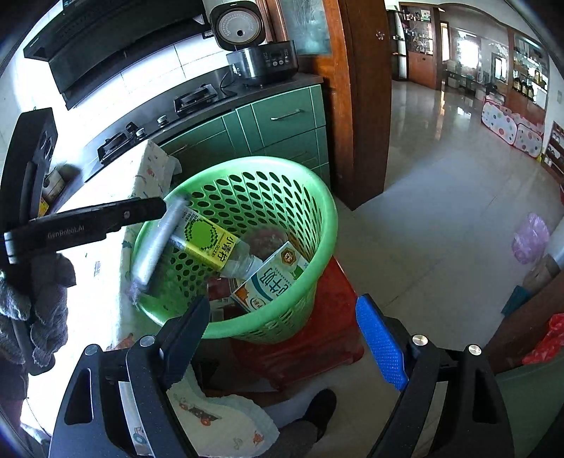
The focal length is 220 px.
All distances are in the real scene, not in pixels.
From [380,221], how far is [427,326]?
2.052ft

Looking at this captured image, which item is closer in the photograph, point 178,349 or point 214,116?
point 178,349

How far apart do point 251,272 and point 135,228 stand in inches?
7.71

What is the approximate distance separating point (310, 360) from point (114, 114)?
1.47m

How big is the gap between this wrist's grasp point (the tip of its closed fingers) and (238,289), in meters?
0.14

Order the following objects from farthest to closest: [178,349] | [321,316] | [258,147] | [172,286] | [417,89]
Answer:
[417,89] > [258,147] > [321,316] > [172,286] > [178,349]

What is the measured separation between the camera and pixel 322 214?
234 millimetres

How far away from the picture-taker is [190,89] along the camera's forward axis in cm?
92.3

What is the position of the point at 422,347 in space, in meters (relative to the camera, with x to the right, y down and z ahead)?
(0.054, 0.042, 0.063)

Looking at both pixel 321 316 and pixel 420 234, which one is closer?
pixel 321 316

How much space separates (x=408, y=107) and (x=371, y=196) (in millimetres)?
2183

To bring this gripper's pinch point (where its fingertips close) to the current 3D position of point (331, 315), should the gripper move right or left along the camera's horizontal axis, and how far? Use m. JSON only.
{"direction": "right", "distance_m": 0.097}

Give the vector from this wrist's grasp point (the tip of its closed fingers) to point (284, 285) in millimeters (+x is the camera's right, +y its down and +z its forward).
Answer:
(3, 24, 152)

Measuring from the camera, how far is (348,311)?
15.57 inches

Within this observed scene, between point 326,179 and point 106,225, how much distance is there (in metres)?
1.14

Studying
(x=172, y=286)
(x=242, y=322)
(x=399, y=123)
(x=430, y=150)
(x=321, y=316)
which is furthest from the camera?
(x=399, y=123)

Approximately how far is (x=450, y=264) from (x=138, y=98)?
1914mm

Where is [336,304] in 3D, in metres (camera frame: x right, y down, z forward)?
(0.109, 0.126, 0.405)

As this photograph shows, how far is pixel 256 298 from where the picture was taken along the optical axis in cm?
26.2

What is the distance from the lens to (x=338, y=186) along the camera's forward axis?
3.921ft

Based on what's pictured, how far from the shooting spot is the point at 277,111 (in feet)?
2.51

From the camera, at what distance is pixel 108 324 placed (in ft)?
0.54

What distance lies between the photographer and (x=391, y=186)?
128.8 cm

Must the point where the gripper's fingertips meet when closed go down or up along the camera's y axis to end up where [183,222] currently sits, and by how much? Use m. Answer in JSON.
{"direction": "up", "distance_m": 0.061}

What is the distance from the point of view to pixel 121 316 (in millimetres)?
171

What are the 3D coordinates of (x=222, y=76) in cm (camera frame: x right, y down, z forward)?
(-33.4, -93.5, 94.6)

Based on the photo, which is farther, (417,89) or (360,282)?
(417,89)
